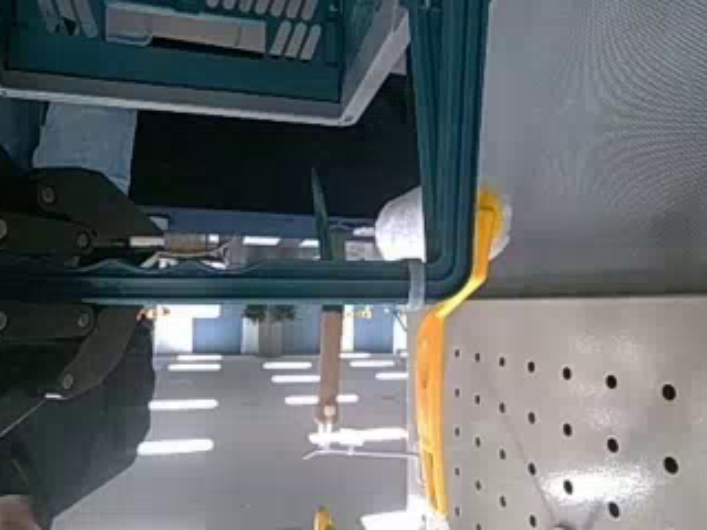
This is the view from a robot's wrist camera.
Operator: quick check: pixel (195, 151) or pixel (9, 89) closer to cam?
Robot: pixel (9, 89)
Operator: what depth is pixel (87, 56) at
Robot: about 26.9cm
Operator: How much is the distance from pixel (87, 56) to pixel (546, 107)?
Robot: about 28.8cm
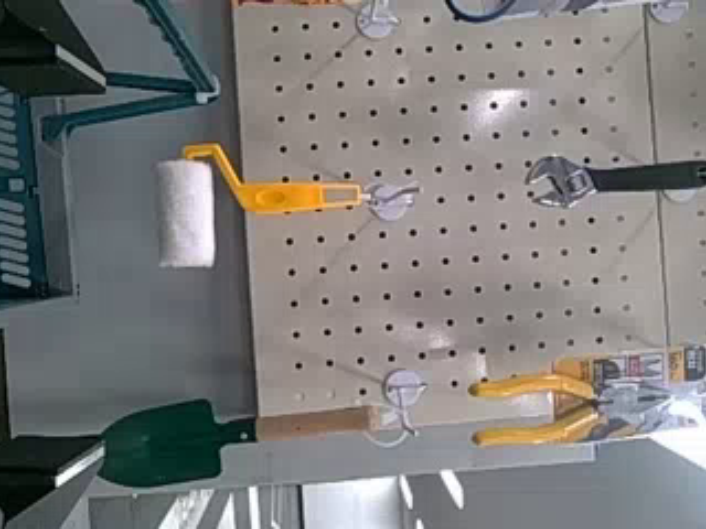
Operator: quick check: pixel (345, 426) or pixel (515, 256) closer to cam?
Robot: pixel (345, 426)
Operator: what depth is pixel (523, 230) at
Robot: about 45.7cm
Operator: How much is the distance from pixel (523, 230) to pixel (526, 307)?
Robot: about 7.3cm
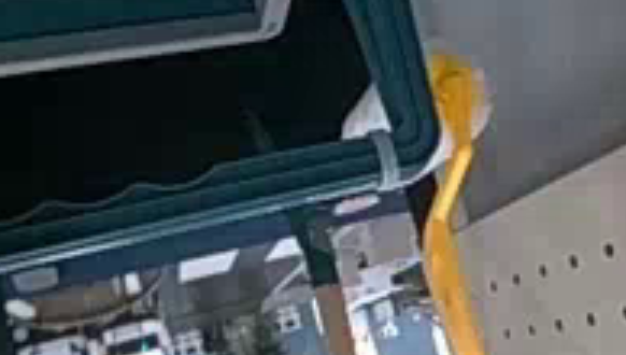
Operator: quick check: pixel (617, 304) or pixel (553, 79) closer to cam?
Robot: pixel (617, 304)
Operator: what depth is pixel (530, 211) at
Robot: about 34.5cm
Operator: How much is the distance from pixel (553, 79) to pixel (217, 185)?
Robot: about 24.3cm
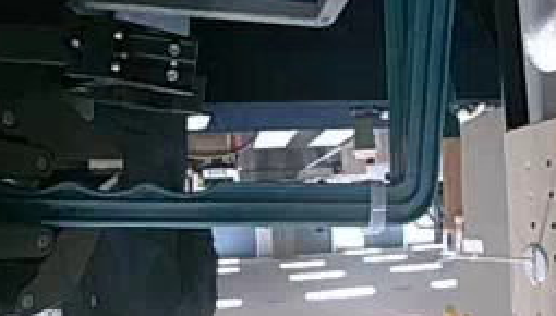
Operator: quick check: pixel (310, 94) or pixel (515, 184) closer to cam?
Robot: pixel (515, 184)
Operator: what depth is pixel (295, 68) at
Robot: about 158.5cm
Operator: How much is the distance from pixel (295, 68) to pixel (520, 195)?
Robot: about 118.9cm
